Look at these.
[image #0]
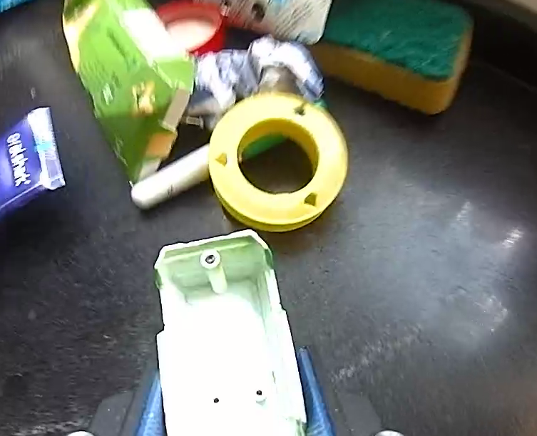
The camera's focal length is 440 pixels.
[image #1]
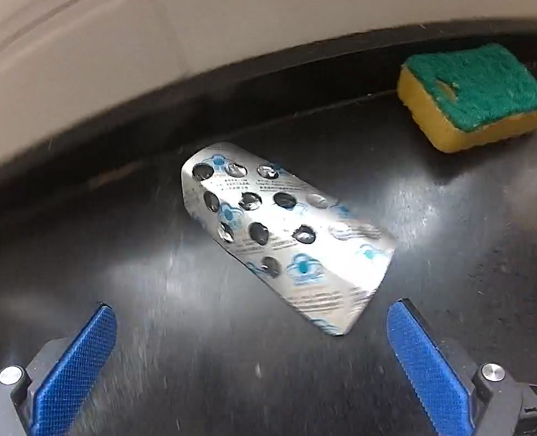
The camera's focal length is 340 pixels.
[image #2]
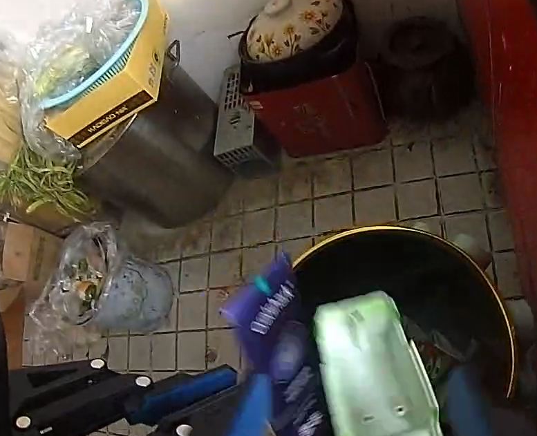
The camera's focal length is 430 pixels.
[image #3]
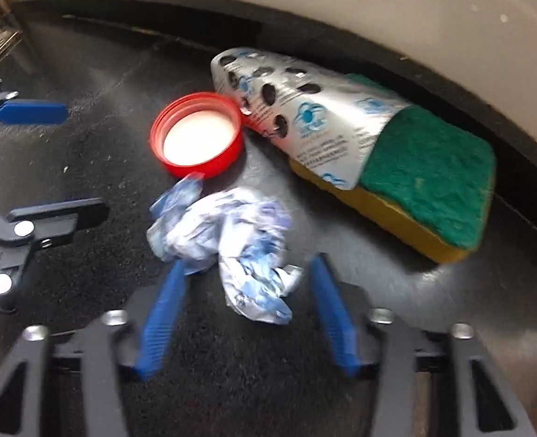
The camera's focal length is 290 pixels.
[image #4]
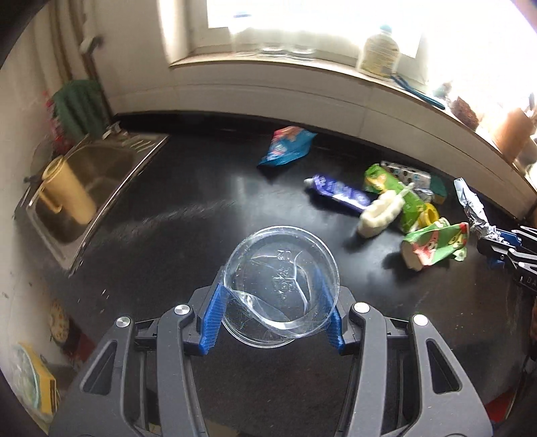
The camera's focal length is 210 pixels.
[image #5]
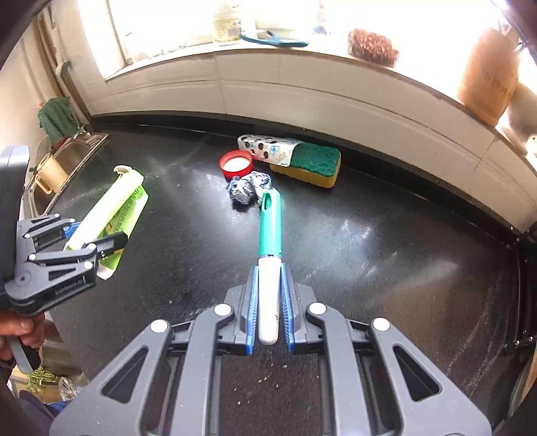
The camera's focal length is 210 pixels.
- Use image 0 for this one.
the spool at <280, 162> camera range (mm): 198
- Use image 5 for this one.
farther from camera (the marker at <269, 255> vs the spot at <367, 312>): spot at <367, 312>
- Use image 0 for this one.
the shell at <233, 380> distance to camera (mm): 108
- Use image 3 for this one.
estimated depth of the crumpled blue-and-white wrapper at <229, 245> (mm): 102
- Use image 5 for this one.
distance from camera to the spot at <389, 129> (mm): 229
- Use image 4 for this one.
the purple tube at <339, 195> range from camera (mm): 292
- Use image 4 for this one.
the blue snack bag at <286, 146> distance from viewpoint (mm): 355
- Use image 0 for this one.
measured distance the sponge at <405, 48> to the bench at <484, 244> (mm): 95
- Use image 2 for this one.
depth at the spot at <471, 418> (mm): 84
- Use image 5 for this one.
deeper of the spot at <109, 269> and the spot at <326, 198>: spot at <326, 198>
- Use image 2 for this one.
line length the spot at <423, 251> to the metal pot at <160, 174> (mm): 741
